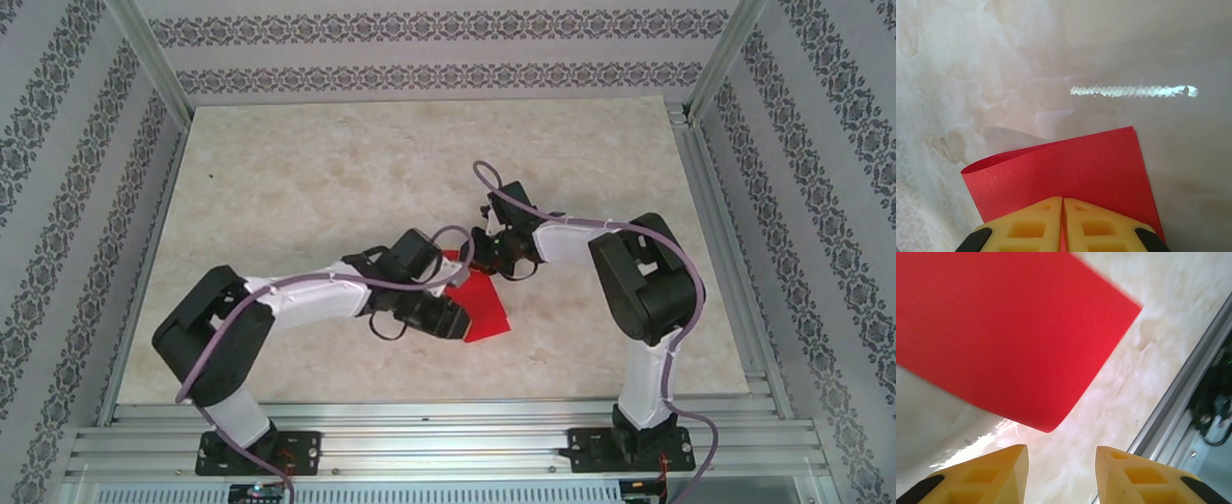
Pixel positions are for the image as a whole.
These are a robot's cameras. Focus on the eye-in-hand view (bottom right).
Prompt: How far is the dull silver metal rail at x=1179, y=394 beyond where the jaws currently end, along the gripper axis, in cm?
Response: Looks like 15.4 cm.

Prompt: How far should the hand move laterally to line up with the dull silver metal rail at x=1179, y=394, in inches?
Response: Best guess: 5.8 in to the right.

